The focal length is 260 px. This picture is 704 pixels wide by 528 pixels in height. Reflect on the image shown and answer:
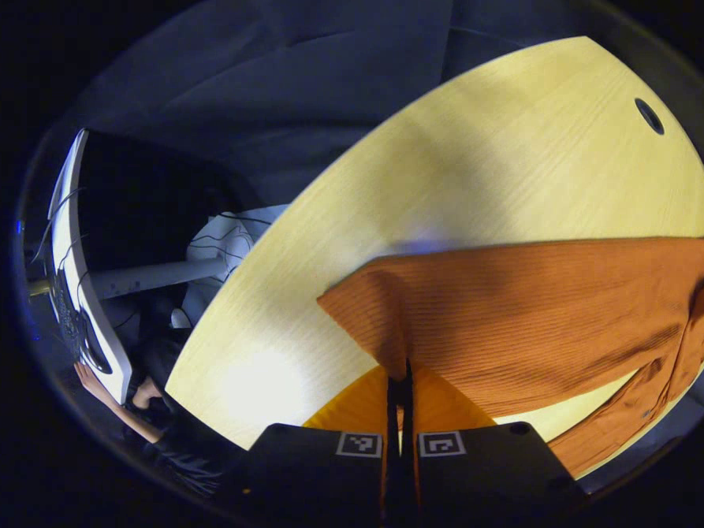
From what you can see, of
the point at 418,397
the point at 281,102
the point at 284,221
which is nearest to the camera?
the point at 418,397

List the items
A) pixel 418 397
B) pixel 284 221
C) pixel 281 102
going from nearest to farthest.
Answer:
1. pixel 418 397
2. pixel 284 221
3. pixel 281 102

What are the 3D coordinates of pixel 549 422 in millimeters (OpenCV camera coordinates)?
(170, 172, 132)

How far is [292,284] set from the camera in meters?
0.145

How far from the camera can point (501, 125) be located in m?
0.113

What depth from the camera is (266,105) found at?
1.423 feet

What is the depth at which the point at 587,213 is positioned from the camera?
0.108 metres

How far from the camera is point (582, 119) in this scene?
0.095 m

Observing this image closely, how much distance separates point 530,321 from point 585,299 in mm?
50

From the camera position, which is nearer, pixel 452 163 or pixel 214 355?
pixel 452 163

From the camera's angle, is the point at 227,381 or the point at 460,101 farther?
the point at 227,381

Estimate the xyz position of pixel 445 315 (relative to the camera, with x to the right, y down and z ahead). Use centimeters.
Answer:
(5.1, 3.3, 12.9)

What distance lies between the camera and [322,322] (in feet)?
0.477

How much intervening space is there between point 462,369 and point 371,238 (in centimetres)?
10.3

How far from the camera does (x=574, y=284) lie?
11.4cm

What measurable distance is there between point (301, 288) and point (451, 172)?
0.113 m

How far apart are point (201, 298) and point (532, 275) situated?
4.343ft

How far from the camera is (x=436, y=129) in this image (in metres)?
0.121

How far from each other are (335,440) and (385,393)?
0.149 ft

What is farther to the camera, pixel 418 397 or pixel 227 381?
pixel 227 381

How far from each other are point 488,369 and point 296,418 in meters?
0.152

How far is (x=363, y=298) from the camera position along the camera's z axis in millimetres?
132

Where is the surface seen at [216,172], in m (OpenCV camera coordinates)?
(-0.505, -0.362, 0.758)
